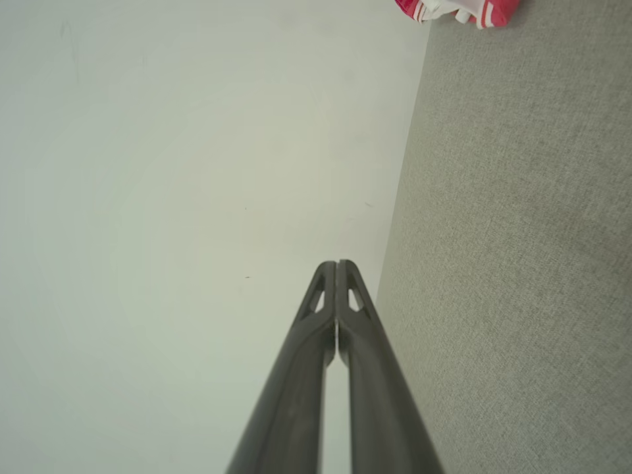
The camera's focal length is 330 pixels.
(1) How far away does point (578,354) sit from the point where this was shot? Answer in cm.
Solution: Approximately 13 cm.
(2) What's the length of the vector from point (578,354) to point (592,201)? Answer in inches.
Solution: Approximately 3 in.
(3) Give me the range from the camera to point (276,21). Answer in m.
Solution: Approximately 0.53 m.
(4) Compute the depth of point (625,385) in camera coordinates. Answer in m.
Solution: Approximately 0.11 m.
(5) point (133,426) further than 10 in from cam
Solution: Yes.
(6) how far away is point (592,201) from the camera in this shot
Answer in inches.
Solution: Approximately 5 in.
